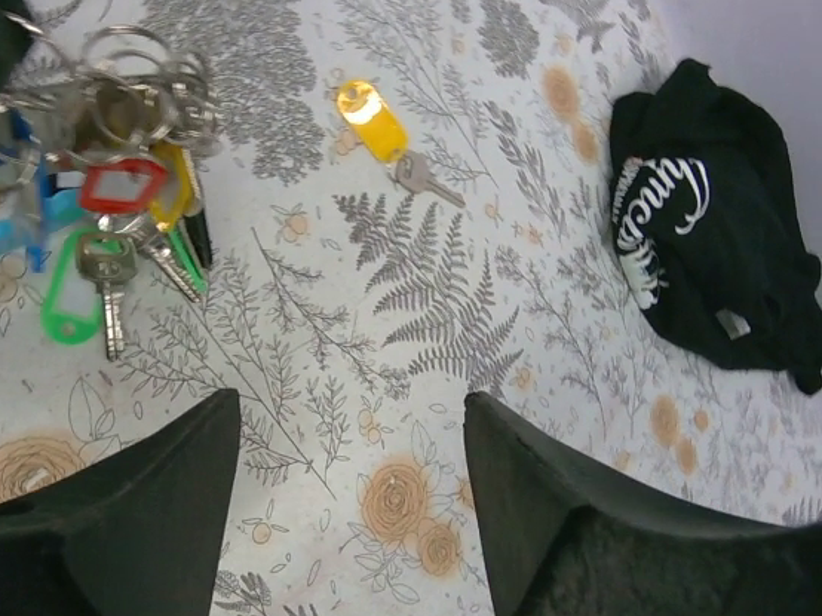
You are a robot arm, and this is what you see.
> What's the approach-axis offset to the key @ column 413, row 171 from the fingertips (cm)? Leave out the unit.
20.3
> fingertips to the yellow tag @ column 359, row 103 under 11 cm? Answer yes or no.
No.
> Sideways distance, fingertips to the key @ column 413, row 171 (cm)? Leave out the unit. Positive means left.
-3.4
